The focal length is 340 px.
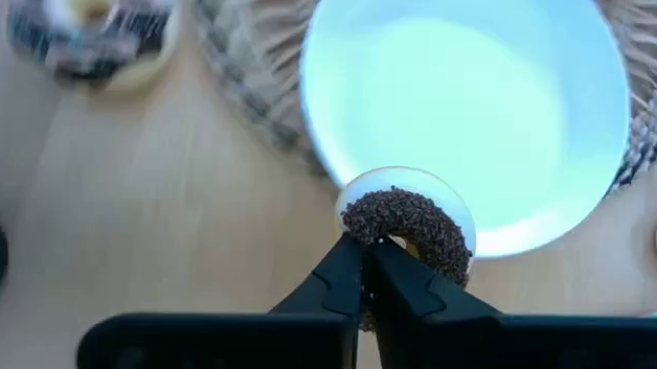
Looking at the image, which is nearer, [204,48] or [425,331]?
[425,331]

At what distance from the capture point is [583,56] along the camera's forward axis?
0.212m

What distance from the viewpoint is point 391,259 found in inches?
3.24

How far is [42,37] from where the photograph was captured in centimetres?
17.2

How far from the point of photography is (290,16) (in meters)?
0.214

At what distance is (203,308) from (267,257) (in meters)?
0.045

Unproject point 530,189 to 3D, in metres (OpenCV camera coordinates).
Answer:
(0.122, 0.003, 0.202)

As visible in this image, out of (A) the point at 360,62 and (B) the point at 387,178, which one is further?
(A) the point at 360,62

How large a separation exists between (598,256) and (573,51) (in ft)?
0.437

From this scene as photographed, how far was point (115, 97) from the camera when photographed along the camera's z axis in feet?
0.657

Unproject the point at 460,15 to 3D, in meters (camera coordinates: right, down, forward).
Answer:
(0.086, -0.110, 0.220)

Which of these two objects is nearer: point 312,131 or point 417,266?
point 417,266

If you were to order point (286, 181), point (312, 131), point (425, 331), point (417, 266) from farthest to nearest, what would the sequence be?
point (286, 181) → point (312, 131) → point (417, 266) → point (425, 331)

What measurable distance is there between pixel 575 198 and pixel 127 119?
265 millimetres

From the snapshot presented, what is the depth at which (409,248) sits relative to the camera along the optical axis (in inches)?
3.88

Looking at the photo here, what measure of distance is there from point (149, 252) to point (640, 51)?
0.349m

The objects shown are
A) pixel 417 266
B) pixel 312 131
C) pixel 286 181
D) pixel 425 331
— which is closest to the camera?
pixel 425 331

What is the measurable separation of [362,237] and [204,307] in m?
0.132

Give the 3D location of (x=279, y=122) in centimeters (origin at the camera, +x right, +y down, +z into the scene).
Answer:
(-2.9, -3.7, 20.2)

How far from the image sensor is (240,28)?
20.9 centimetres

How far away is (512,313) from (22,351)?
27.3 cm

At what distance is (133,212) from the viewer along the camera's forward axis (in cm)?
19.2

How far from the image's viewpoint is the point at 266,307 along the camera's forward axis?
0.191 m
